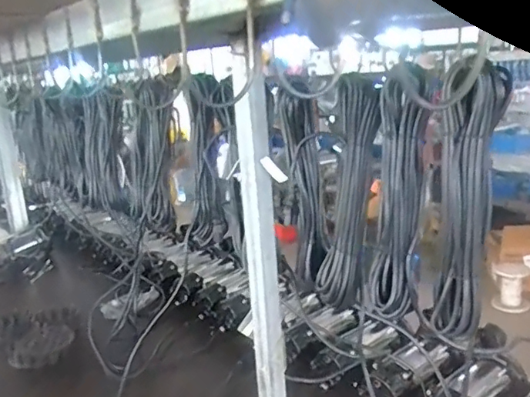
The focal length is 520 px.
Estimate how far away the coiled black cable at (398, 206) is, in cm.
71.9
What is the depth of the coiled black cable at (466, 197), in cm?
63.8
